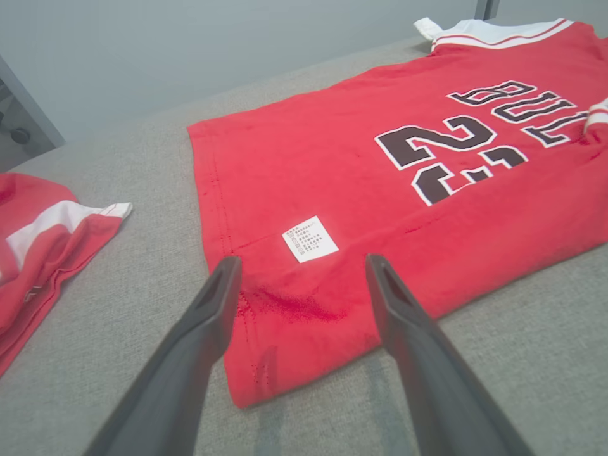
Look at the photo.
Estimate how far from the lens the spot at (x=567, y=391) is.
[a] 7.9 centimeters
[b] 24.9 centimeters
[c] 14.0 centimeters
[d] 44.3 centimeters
[c] 14.0 centimeters
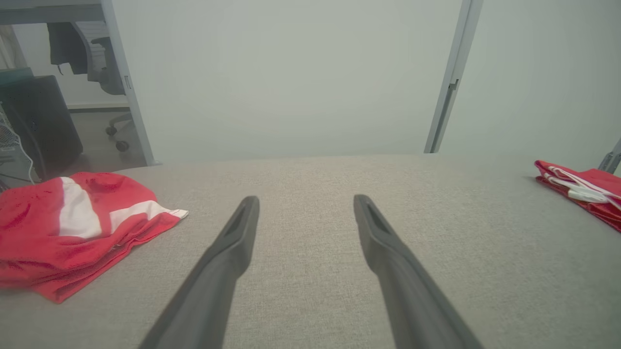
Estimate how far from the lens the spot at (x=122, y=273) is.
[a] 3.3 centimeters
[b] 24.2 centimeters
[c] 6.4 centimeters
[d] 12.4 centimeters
[b] 24.2 centimeters
